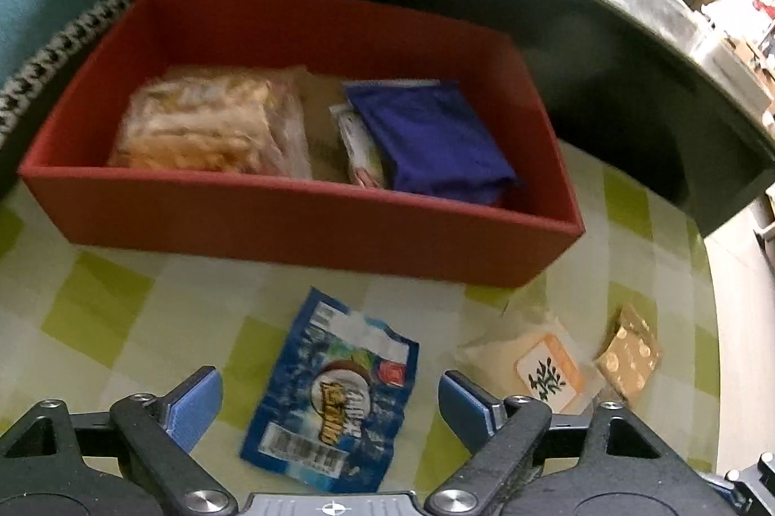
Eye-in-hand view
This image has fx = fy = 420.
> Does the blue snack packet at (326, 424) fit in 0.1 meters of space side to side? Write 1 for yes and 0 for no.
1
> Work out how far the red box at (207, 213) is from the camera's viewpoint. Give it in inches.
7.3 inches
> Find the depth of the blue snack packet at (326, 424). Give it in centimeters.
18.4 centimeters
